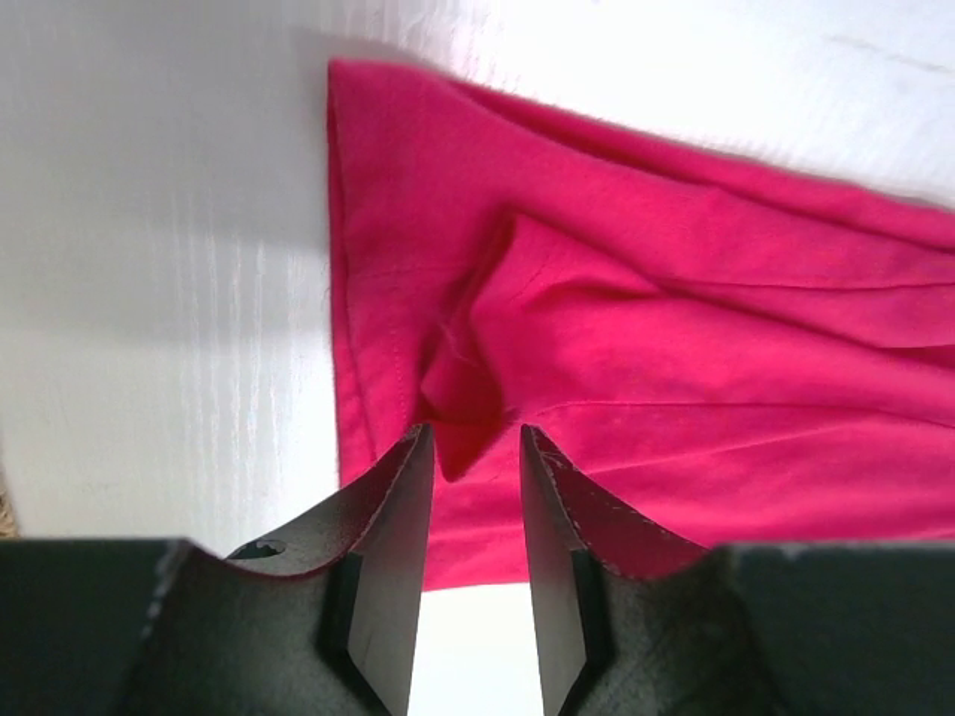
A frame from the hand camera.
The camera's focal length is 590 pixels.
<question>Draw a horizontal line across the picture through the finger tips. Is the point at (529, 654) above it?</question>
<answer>no</answer>
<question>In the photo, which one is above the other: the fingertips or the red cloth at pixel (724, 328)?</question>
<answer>the red cloth at pixel (724, 328)</answer>
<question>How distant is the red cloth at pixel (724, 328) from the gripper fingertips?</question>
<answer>3.6 inches</answer>
